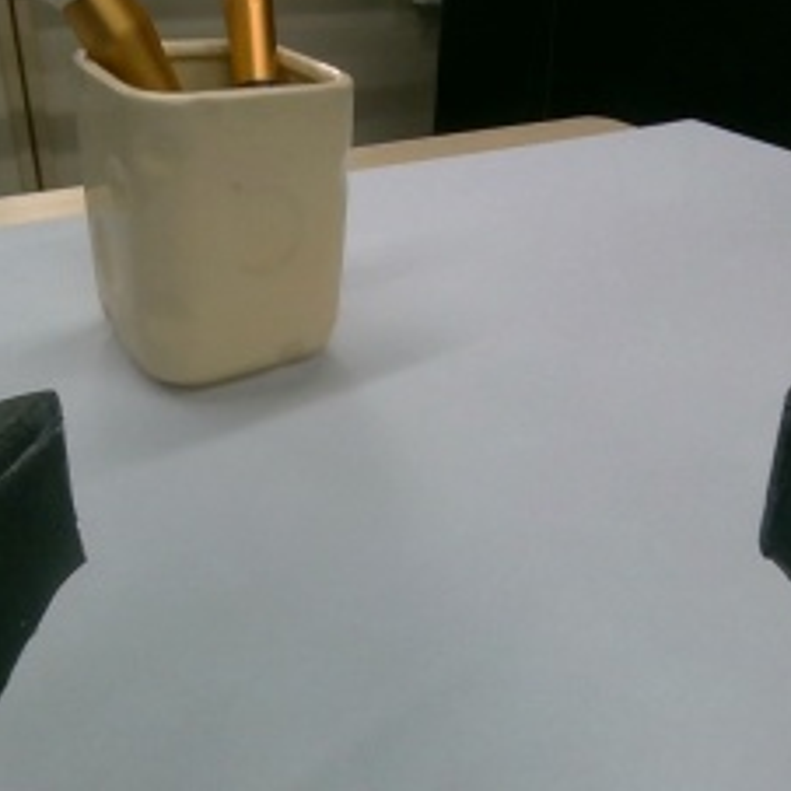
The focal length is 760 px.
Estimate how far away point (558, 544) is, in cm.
23.2
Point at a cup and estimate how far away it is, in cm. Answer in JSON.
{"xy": [211, 159], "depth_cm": 23.6}
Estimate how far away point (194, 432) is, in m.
0.267
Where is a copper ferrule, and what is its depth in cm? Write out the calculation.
Position in the image: (110, 19)
Endpoints: (98, 62), (153, 26)
Size in pixels = √((153 − 98)² + (62 − 26)²) = 66 px
True size ≈ 2.3 cm
Depth = focal length × true size / size in pixels = 760 × 2.3 / 66 = 26.5 cm
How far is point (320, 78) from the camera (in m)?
0.268
